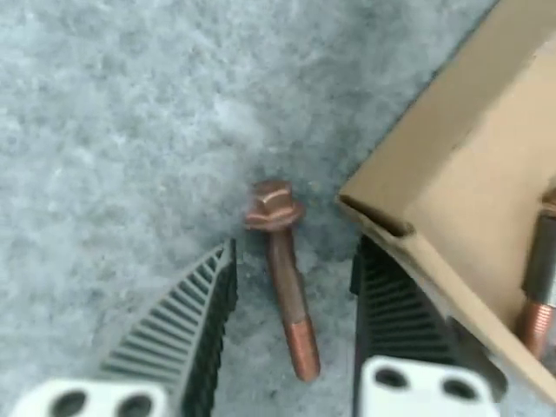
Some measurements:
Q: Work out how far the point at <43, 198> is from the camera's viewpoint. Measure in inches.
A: roughly 4 in
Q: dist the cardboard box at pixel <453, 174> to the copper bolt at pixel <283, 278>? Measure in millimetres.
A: roughly 70 mm
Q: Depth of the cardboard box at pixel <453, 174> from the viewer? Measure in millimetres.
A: roughly 137 mm
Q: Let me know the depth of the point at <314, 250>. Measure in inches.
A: roughly 5 in
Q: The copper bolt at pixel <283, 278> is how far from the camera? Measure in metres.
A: roughly 0.12 m
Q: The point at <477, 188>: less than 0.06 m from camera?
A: no
